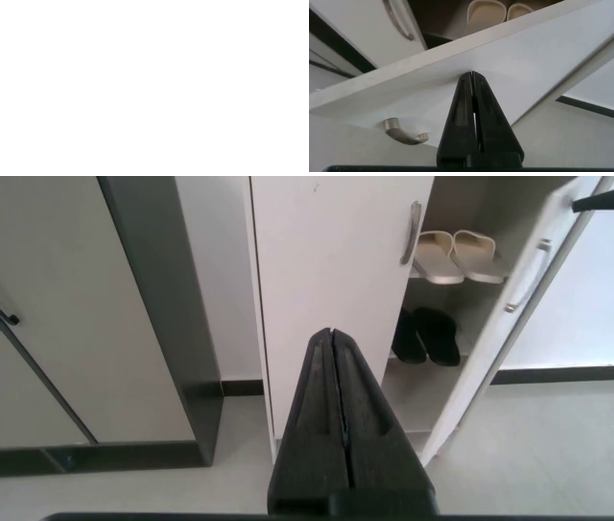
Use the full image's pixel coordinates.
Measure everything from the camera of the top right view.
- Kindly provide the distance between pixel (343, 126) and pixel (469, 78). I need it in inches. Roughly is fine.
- 45 inches.
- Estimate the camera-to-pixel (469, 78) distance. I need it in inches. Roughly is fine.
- 5 inches.
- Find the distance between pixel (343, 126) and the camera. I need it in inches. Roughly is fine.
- 38 inches.
